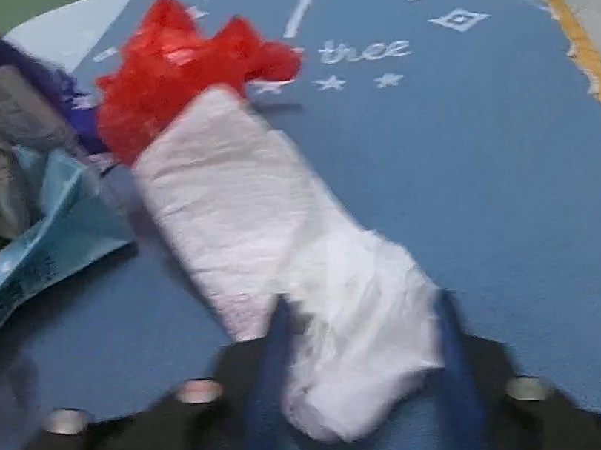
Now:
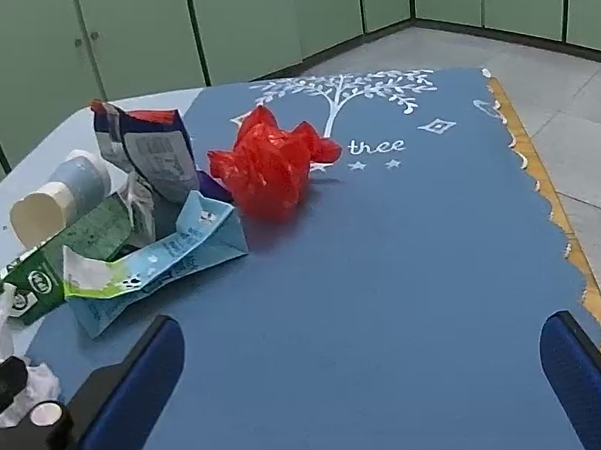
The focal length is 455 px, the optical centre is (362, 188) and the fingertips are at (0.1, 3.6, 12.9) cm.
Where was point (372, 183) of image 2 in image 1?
[353, 108]
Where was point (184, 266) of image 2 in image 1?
[38, 276]
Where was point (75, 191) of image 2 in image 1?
out of view
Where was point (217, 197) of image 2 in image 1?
[95, 154]
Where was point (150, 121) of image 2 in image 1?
out of view
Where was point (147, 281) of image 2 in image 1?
out of view
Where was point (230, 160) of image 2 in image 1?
[112, 94]
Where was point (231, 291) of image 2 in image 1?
[112, 305]
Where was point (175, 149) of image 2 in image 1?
[13, 94]
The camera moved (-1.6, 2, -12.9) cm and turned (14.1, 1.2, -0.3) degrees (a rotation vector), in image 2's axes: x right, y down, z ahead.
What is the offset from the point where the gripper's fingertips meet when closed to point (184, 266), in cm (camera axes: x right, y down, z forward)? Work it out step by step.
Same point in image 1: (38, 276)
Lens distortion: too large to triangulate
Estimated depth ≈ 24.6 cm
Right of the camera ≈ -10.3 cm
Down from the camera ≈ 4.5 cm
From the fingertips = (right, down, depth) − fingertips = (-10.3, 4.5, 24.6) − (0.1, 3.6, 12.9) = (-10.4, 0.9, 11.7) cm
Between the fingers? no
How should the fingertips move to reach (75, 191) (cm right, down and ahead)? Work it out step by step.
Same point in image 1: out of view, so can't triangulate
Estimated depth ≈ 27.9 cm
Right of the camera ≈ -20.5 cm
Down from the camera ≈ 0.2 cm
From the fingertips = (right, down, depth) − fingertips = (-20.5, 0.2, 27.9) − (0.1, 3.6, 12.9) = (-20.6, -3.4, 15.0) cm
Between the fingers? no
